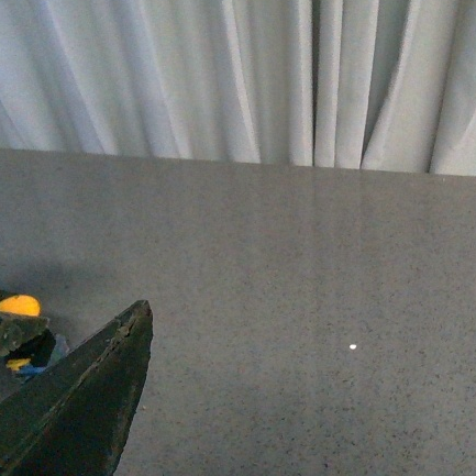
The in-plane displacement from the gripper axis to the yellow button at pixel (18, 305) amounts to 228 millimetres left and 161 millimetres down.
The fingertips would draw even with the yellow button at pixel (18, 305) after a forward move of 184 millimetres.
